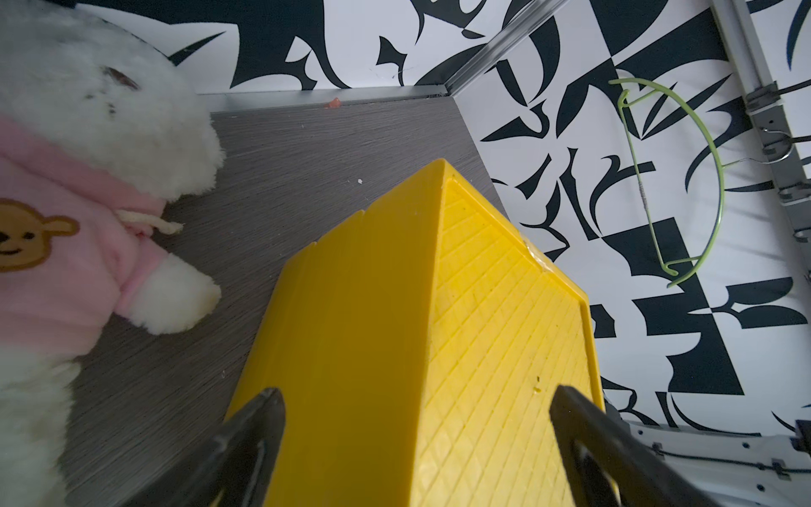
finger alignment to the white plush toy:
167 mm to the left / 63 mm up
the yellow box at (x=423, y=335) lateral position vs fingertips:
4 mm to the right
the yellow box camera distance:
117 mm
